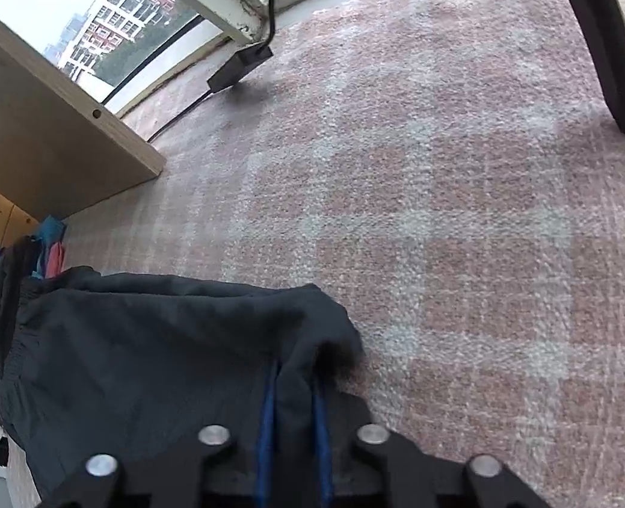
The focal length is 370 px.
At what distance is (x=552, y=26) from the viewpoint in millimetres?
109

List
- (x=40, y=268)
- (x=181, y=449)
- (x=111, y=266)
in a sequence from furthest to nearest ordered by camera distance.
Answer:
(x=40, y=268) → (x=111, y=266) → (x=181, y=449)

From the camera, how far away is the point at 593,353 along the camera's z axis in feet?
0.254

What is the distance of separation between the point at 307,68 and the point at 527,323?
181mm

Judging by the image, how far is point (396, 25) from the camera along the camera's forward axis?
16.7 cm

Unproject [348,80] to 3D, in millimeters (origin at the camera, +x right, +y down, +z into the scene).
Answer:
(19, -89, 176)

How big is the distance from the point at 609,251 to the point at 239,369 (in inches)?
5.54

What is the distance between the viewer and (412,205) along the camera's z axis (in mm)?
131

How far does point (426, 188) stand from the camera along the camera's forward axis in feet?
0.425

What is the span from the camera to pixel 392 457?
0.208ft

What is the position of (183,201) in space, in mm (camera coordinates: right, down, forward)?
(-89, -37, 245)

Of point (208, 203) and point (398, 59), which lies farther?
point (208, 203)

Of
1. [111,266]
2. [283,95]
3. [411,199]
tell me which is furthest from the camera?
[111,266]

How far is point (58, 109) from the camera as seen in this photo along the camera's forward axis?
230 millimetres

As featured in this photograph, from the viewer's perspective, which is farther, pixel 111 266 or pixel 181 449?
pixel 111 266

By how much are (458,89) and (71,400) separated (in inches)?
11.67

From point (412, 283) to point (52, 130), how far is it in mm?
323

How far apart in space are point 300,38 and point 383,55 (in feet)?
0.272

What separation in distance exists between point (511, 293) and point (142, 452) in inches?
7.29

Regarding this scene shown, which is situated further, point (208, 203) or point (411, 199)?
point (208, 203)

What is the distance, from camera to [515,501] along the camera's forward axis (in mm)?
47

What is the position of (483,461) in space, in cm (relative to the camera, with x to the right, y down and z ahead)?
(3.4, 3.9, 5.8)

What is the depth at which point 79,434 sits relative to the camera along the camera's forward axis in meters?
0.193
